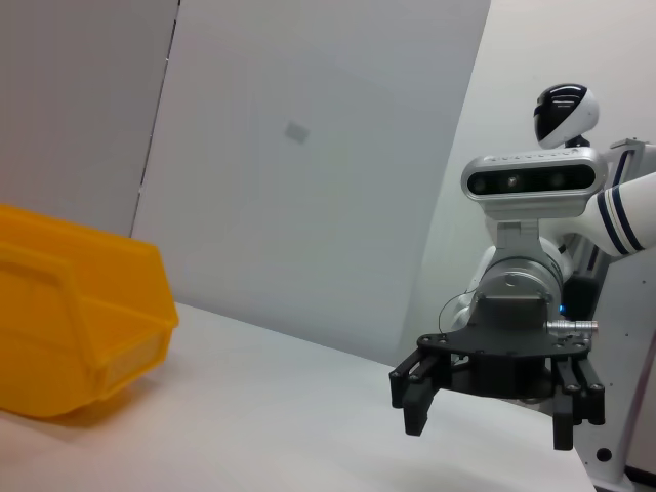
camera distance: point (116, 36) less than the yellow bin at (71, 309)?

No.

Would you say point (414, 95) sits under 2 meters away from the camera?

Yes.

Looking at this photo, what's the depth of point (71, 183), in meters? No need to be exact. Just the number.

0.72

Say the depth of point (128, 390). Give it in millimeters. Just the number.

526

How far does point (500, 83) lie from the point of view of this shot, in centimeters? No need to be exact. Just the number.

226

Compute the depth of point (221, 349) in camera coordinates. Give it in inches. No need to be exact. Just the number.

27

